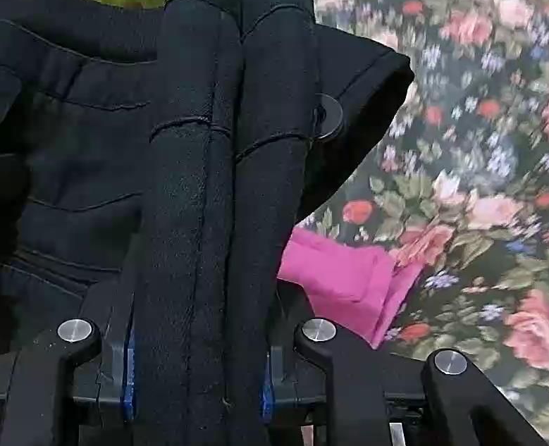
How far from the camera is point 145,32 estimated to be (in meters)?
0.167

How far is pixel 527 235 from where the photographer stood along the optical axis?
0.286 m

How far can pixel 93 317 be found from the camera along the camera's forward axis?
0.081 metres

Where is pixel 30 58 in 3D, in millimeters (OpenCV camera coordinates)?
(-100, -66, 149)

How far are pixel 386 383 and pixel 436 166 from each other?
0.361m

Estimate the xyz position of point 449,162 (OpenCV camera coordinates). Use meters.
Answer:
(0.172, -0.052, 0.397)

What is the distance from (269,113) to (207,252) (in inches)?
1.31

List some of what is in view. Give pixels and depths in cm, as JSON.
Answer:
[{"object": "folded bright pink cloth", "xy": [351, 280], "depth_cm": 32.1}]

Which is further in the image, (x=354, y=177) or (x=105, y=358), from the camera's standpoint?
(x=354, y=177)

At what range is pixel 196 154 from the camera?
8.1 centimetres

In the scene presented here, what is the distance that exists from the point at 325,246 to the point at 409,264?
0.242 ft

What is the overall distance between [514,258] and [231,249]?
0.254m

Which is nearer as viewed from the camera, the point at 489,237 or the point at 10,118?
the point at 10,118

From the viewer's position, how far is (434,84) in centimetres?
42.3

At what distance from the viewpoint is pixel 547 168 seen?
352mm

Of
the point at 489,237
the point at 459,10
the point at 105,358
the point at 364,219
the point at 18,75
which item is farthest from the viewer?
the point at 459,10

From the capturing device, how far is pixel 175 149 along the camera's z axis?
8.1 cm

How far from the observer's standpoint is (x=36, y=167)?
0.156 metres
